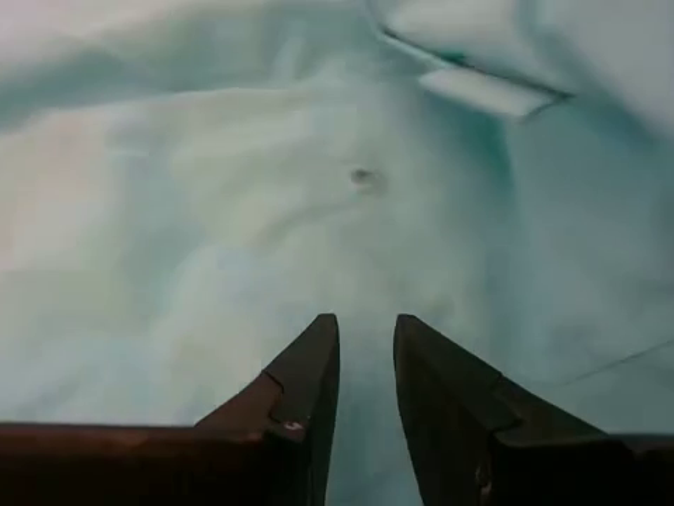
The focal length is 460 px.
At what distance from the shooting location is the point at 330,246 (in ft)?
0.59

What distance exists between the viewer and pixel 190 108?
0.22 meters

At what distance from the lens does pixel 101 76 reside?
0.21 metres

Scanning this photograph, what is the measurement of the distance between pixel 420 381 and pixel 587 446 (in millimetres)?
43

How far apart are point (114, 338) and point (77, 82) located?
0.13 m

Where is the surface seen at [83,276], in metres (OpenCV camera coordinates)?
(-0.104, 0.010, 0.179)

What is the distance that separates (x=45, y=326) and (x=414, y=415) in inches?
5.99

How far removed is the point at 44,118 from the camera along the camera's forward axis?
0.705 feet

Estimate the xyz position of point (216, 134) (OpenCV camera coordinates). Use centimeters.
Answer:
(-5.7, -5.6, 21.1)

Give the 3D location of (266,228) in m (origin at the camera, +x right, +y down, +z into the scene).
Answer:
(-0.030, -0.010, 0.188)

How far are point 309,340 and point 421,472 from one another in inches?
1.23

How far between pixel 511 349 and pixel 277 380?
0.11 m

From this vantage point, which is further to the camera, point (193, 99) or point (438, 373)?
point (193, 99)

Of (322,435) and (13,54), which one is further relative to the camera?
(13,54)

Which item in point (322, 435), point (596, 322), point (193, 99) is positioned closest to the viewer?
point (322, 435)

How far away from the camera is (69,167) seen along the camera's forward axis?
0.668 feet

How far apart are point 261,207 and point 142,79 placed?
93mm

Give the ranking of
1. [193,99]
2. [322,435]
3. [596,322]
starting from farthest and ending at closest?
[193,99], [596,322], [322,435]

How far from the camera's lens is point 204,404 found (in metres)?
0.15

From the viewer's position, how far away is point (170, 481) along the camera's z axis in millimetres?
35

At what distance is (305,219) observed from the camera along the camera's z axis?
0.19 metres

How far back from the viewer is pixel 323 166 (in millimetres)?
198
